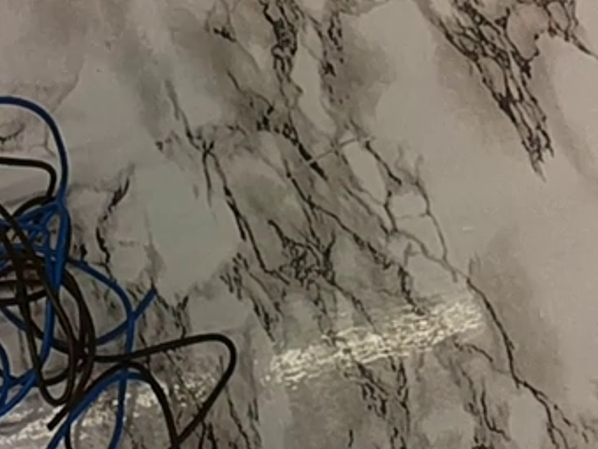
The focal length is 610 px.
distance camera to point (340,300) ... 177 millimetres
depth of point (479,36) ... 203 millimetres
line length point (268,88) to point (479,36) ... 79 millimetres
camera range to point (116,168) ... 179 millimetres
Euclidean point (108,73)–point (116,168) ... 33 millimetres
